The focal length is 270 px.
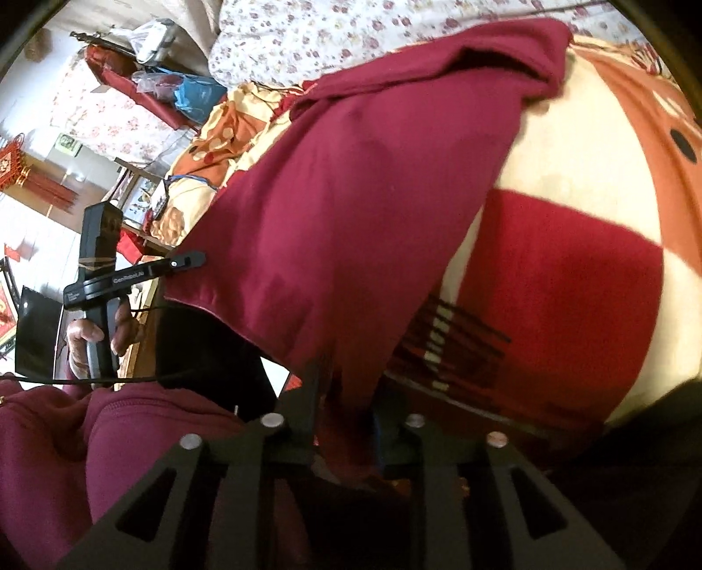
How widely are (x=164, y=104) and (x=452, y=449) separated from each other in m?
1.412

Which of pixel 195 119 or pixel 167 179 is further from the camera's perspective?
pixel 195 119

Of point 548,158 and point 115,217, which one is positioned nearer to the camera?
point 548,158

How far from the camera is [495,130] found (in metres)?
0.139

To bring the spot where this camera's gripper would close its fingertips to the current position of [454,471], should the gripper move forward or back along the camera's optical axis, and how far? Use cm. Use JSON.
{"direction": "back", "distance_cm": 7.5}

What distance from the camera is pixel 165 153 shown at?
1.236 metres

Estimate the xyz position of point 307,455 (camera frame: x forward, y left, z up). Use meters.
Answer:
(0.067, 0.009, -0.045)

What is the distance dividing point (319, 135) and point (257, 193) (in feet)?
0.325

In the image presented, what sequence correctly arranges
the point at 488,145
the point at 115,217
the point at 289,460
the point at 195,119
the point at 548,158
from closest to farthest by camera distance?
the point at 289,460
the point at 548,158
the point at 488,145
the point at 115,217
the point at 195,119

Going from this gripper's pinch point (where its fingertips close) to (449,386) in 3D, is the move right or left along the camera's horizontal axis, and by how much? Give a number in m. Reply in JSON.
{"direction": "right", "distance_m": 0.074}

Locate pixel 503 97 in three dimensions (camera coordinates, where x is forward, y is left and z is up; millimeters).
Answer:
(138, -131, 161)

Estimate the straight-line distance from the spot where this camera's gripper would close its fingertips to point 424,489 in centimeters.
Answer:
8.2

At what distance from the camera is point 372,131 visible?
0.219 metres

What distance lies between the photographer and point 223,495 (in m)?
0.047

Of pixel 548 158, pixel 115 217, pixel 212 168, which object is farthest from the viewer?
pixel 212 168

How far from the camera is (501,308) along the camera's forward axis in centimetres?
13.2

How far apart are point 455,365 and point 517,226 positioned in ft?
0.309

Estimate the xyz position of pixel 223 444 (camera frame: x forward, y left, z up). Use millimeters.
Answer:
(68, 35, -44)

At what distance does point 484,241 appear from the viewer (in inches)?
5.50

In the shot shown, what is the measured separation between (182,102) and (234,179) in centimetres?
86.5

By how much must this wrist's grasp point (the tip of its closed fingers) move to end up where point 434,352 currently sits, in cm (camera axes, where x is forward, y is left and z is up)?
(3.8, -6.1, 0.2)

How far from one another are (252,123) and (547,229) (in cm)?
73.3

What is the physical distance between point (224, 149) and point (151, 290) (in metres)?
0.487

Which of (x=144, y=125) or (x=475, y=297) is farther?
(x=144, y=125)

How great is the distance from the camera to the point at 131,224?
4.025ft

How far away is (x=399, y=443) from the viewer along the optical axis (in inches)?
2.83

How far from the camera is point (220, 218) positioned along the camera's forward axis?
286mm
